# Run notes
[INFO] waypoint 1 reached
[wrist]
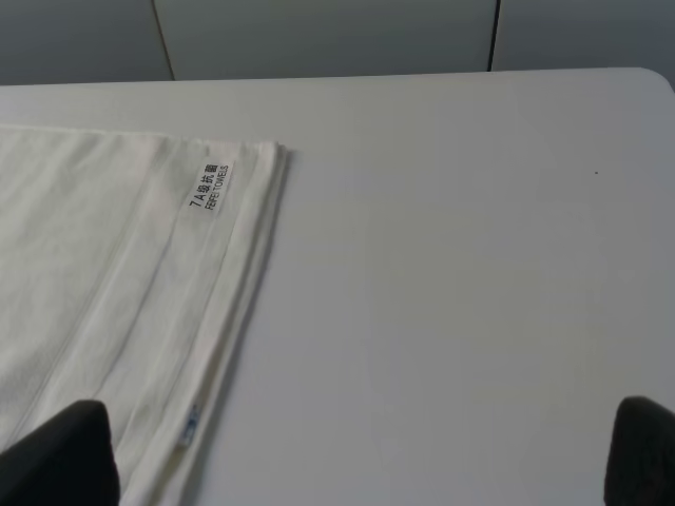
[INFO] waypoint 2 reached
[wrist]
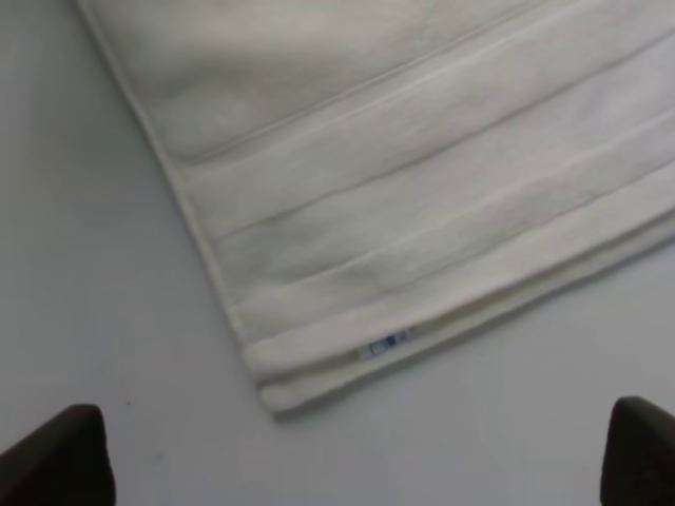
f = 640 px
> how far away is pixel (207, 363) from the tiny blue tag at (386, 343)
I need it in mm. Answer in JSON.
{"result_mm": 76}
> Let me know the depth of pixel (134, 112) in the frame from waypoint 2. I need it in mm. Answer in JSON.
{"result_mm": 277}
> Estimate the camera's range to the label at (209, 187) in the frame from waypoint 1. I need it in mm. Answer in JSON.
{"result_mm": 522}
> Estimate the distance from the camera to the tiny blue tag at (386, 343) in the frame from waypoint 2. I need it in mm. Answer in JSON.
{"result_mm": 267}
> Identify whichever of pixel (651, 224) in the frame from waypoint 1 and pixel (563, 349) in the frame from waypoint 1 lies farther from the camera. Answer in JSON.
{"result": "pixel (651, 224) in the frame from waypoint 1"}
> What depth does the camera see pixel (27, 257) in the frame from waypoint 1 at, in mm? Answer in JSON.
{"result_mm": 477}
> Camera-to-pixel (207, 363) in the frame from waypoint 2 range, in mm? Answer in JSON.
{"result_mm": 272}
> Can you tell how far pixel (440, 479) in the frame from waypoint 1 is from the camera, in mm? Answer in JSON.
{"result_mm": 357}
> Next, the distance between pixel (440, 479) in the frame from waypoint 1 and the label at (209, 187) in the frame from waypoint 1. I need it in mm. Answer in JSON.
{"result_mm": 292}
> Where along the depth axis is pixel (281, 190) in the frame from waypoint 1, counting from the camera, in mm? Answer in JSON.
{"result_mm": 517}
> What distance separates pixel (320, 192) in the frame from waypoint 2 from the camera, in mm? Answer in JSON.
{"result_mm": 271}
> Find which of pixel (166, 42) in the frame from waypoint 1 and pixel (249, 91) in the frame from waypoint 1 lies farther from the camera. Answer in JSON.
{"result": "pixel (166, 42) in the frame from waypoint 1"}
